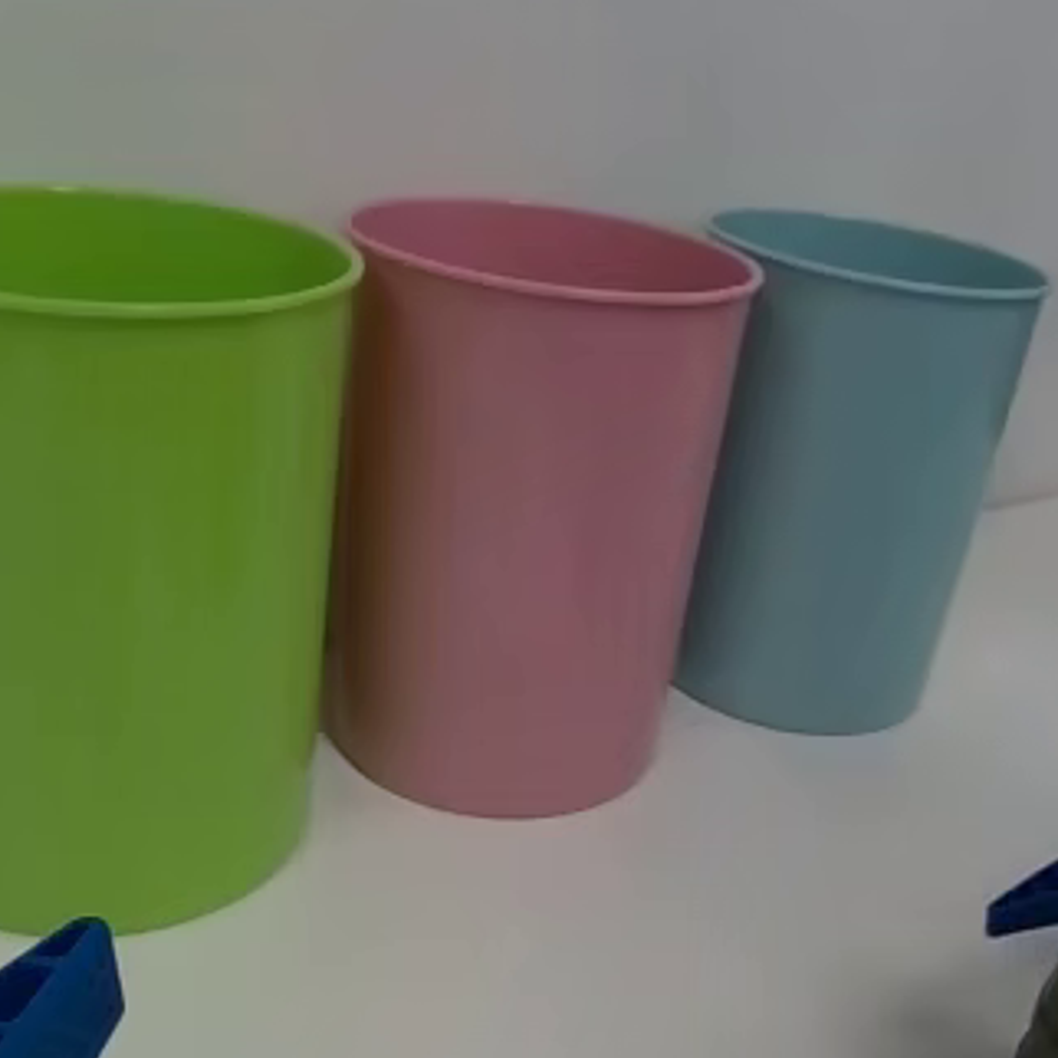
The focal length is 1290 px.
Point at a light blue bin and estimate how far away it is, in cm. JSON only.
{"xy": [869, 412], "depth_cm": 54.8}
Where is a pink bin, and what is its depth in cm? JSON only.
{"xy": [530, 455], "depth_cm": 45.4}
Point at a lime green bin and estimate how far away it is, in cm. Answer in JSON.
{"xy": [90, 504], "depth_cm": 36.5}
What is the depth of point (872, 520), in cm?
56.6
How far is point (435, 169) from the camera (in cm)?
56.7
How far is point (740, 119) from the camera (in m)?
0.66
